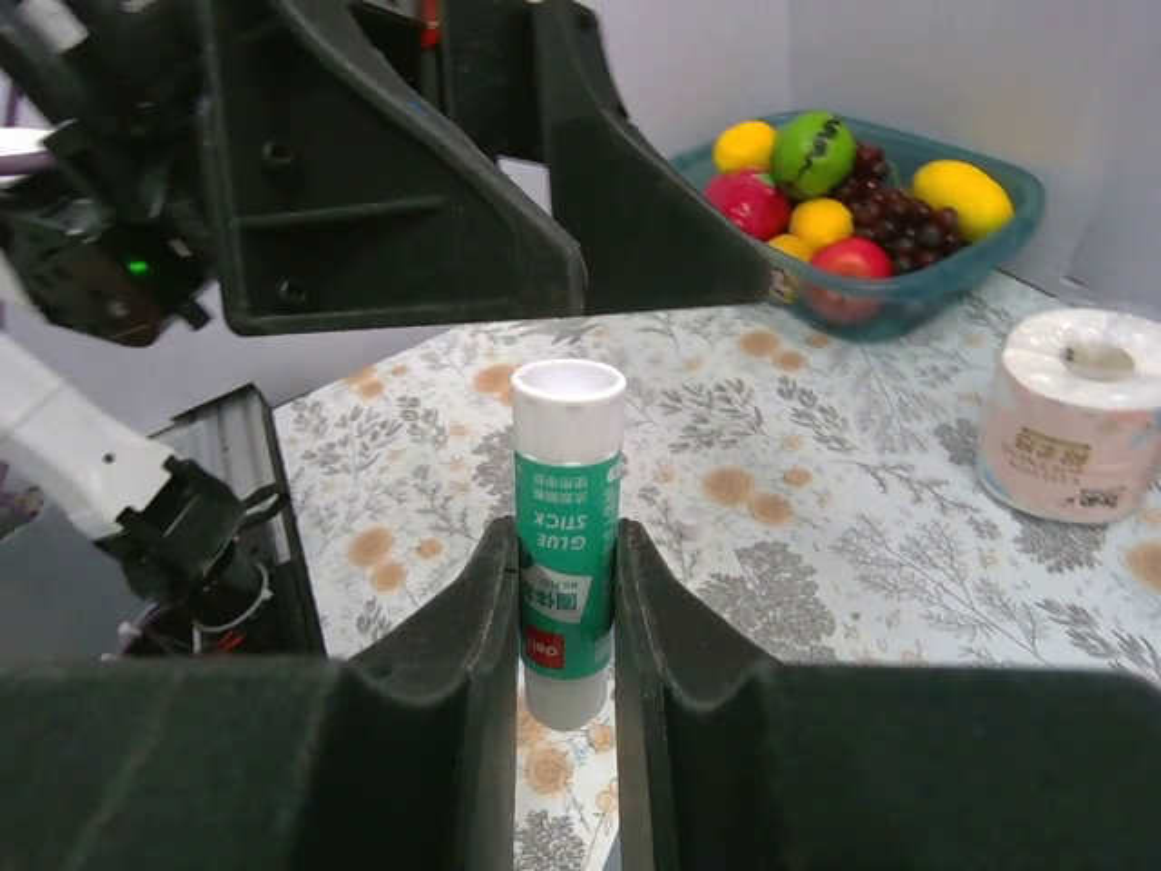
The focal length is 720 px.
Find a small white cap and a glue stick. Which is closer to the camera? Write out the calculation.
Small white cap: at (563, 706), depth ≈ 14.0 cm
Glue stick: at (566, 400), depth ≈ 11.4 cm
Compare the depths: 11.4 < 14.0
Closer to the camera: glue stick
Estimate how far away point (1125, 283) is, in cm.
61.5
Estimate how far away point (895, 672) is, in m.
0.03
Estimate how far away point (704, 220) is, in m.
0.20
